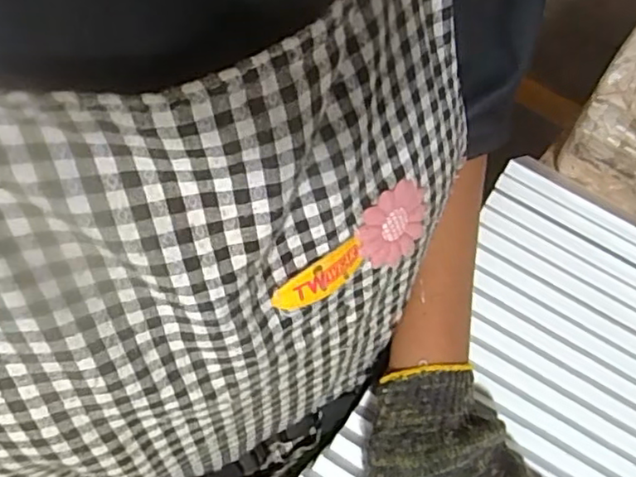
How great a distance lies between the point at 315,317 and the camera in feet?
0.886

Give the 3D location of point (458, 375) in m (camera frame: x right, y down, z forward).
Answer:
(0.084, 0.081, 0.361)

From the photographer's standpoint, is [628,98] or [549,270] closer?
[549,270]

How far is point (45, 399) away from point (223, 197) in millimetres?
93

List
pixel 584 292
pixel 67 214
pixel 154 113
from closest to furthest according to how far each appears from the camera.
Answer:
pixel 154 113
pixel 67 214
pixel 584 292

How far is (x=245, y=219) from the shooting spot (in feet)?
0.661

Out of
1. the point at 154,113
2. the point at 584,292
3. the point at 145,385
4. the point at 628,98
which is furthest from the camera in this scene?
the point at 628,98

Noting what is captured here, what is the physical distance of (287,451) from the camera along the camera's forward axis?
0.407 m

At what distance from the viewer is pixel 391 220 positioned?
253mm

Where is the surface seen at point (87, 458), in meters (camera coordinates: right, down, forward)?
(-0.083, 0.082, 0.246)

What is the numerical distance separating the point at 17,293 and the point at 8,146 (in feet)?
0.147

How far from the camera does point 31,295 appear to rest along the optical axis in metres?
0.196

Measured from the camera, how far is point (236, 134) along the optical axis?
17.8 centimetres

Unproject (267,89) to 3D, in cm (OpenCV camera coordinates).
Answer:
(-1.3, -4.0, 17.3)

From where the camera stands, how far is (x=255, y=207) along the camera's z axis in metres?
0.199

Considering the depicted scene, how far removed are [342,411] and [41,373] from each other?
0.761 ft

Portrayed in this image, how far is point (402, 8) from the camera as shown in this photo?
22.2 centimetres

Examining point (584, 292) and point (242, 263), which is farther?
point (584, 292)

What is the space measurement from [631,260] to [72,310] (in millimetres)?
381

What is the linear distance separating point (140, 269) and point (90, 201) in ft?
0.089

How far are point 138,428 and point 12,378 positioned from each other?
57 mm

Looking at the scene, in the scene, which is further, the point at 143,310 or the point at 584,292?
the point at 584,292

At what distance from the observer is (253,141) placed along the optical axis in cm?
18.1
